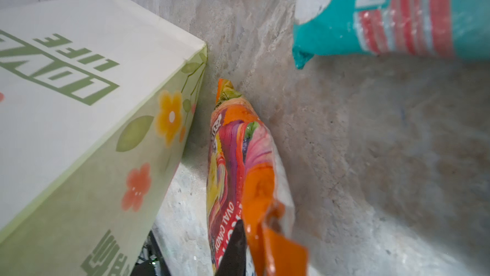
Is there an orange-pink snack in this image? yes
